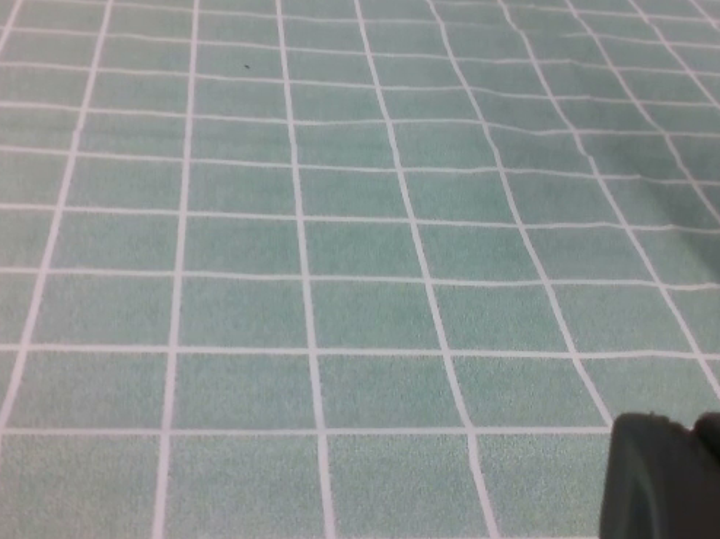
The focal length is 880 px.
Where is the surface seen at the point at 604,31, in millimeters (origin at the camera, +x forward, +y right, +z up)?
(550, 149, 146)

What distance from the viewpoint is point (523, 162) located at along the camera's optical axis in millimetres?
417

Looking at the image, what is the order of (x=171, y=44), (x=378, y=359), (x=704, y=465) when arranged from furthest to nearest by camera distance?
1. (x=171, y=44)
2. (x=378, y=359)
3. (x=704, y=465)

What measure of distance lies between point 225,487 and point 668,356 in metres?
0.168

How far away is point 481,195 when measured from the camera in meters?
0.391

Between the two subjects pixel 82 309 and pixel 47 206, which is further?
pixel 47 206

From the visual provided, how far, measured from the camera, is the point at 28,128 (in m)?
0.392

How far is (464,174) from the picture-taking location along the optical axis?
0.404 meters

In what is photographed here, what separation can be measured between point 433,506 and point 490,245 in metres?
0.135

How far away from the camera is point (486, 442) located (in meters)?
0.281

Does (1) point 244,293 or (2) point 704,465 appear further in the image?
(1) point 244,293

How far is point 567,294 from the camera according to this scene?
1.125 feet

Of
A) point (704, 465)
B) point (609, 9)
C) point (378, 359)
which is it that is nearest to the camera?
point (704, 465)

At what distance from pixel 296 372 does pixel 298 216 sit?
90 mm

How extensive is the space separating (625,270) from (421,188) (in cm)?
9.3

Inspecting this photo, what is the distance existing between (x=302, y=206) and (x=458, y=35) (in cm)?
20.4

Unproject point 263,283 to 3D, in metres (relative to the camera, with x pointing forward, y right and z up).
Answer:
(0.329, -0.036, -0.005)

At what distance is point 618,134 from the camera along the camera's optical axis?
1.469 ft

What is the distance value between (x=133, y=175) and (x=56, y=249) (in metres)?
0.057

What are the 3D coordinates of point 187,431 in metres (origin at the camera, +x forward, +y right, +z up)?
(0.271, -0.054, -0.050)

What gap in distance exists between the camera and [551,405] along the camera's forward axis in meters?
0.296

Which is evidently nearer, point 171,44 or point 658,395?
point 658,395

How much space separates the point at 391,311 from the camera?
0.325m
